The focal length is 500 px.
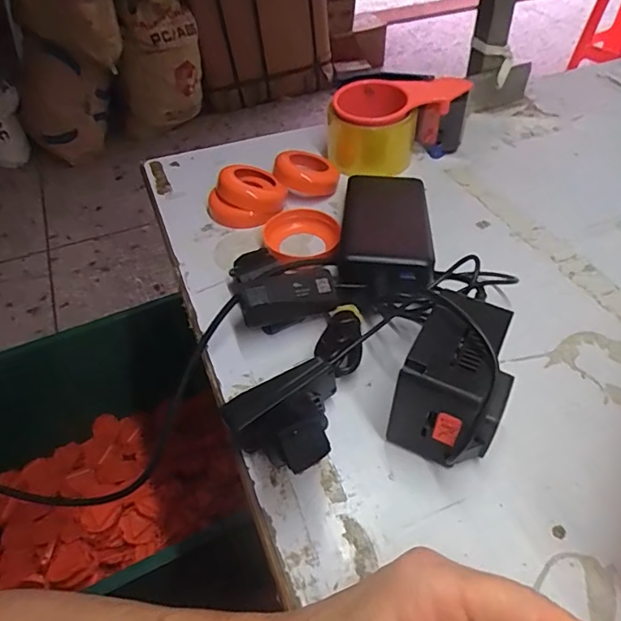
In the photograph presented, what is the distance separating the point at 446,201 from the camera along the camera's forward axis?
488 millimetres

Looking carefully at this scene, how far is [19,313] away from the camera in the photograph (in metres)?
1.533

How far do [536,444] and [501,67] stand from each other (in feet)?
1.543

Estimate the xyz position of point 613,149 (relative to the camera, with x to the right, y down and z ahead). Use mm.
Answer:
(337, -179, 553)

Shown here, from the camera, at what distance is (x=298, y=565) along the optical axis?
265 mm

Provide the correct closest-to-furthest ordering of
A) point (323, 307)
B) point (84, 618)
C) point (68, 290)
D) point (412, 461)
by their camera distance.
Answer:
1. point (84, 618)
2. point (412, 461)
3. point (323, 307)
4. point (68, 290)

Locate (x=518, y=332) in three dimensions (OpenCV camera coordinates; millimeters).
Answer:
(154, 16, 371)

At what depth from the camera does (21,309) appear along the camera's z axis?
5.034ft

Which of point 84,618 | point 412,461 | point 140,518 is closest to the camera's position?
point 84,618

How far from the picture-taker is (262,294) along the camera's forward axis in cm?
33.6

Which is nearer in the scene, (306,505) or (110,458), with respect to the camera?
(306,505)

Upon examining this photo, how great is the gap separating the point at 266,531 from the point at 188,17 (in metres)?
2.436

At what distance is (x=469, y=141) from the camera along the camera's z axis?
0.569m

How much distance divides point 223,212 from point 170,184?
8.8cm

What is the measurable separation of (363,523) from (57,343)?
857mm

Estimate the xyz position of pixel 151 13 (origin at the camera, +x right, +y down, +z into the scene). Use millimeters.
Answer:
(-676, -1263, 2110)

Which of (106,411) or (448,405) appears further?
(106,411)

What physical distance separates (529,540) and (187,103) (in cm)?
243.7

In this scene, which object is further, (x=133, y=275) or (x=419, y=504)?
(x=133, y=275)

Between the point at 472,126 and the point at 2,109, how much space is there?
2245mm

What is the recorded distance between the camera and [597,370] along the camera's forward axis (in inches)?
13.76

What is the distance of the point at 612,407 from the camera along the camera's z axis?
12.97 inches

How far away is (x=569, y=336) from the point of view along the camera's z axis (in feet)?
1.217
